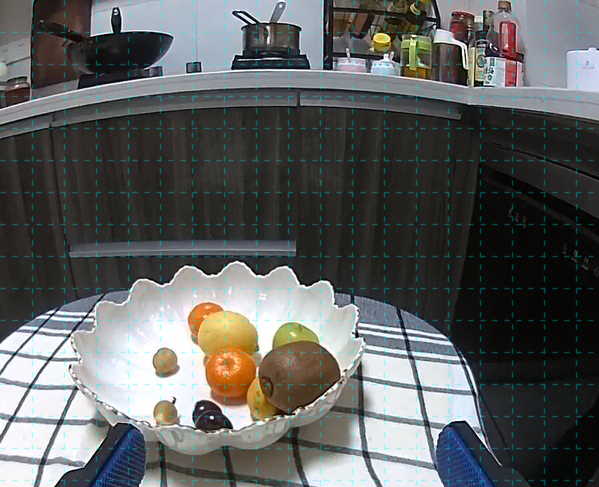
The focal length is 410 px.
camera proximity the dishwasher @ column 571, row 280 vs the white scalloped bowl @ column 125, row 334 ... The white scalloped bowl
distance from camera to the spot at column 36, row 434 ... 30.2 cm
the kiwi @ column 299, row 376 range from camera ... 29.0 cm
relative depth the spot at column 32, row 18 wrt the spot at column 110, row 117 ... 35.7 cm
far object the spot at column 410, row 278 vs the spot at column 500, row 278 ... The spot at column 410, row 278
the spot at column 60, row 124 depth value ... 84.3 cm
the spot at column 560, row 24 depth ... 79.7 cm
